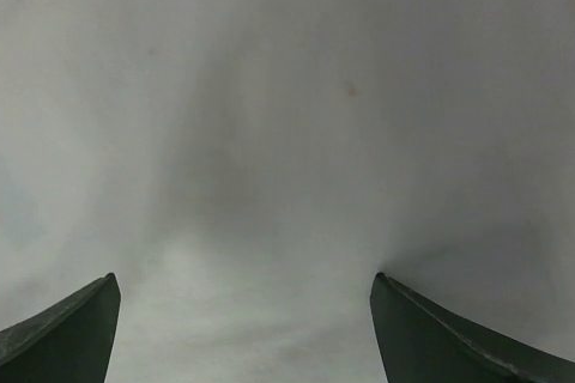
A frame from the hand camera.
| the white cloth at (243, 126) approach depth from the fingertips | 3.7 cm |
